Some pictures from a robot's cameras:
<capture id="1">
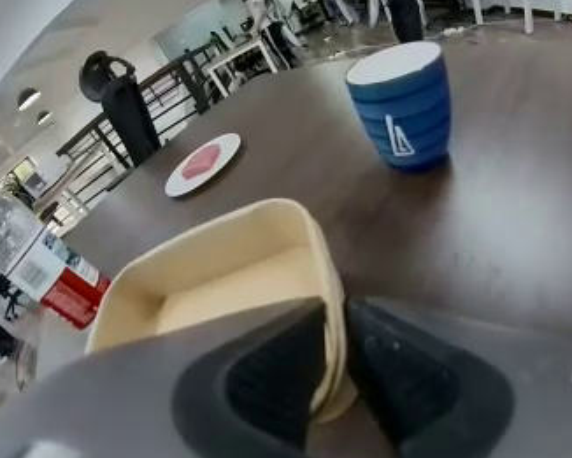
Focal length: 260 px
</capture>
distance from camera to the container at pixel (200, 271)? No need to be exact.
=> About 188 mm
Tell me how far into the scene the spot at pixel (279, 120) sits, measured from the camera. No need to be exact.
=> About 437 mm
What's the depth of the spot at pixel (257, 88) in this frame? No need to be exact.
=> About 689 mm
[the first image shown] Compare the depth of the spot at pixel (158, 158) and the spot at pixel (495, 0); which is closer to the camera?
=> The spot at pixel (158, 158)
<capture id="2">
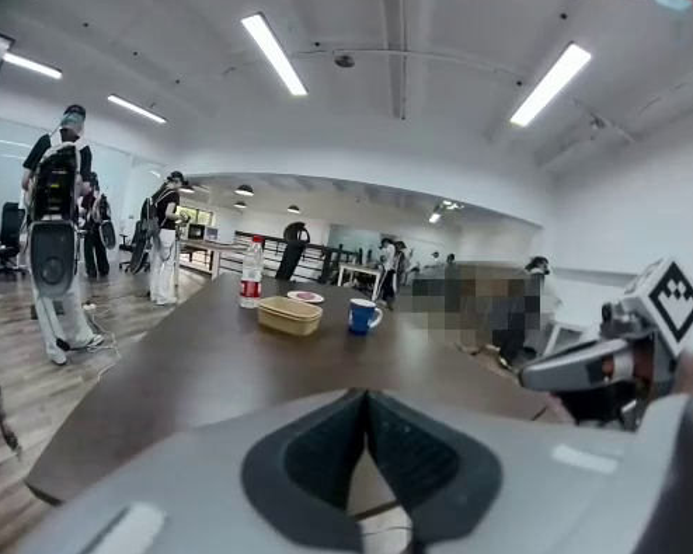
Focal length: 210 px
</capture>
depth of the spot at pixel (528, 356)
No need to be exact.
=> About 2525 mm
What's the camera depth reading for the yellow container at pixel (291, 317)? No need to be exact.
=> About 528 mm
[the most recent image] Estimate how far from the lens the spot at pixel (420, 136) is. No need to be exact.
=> About 2926 mm
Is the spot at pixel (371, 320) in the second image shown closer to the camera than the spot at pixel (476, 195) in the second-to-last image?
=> No
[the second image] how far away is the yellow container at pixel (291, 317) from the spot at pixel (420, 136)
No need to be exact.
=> About 3602 mm
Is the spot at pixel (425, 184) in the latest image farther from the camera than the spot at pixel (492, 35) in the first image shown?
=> Yes
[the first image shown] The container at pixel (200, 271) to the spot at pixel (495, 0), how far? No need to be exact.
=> About 3900 mm
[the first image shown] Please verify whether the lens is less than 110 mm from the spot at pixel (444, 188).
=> No
